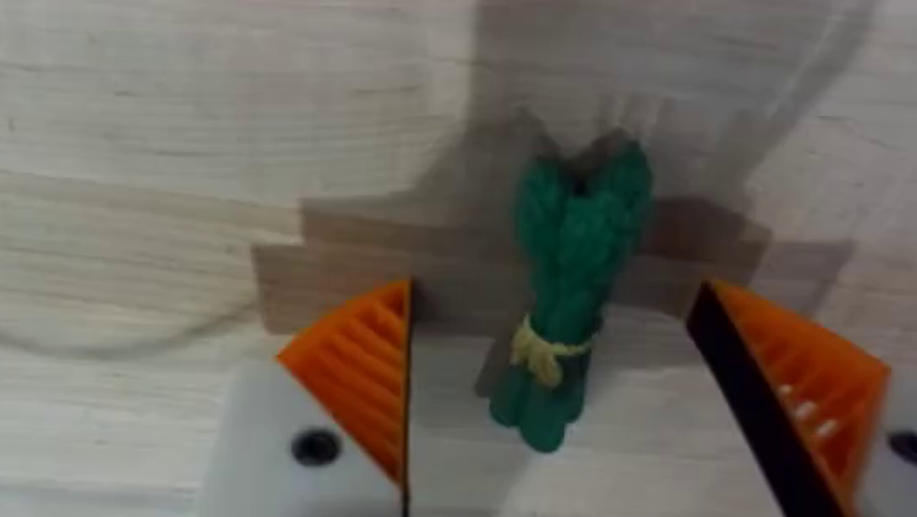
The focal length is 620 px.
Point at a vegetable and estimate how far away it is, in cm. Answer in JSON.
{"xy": [568, 296], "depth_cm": 17.3}
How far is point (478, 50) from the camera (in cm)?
15.0
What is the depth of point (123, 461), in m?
0.213
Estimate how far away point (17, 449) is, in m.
0.209
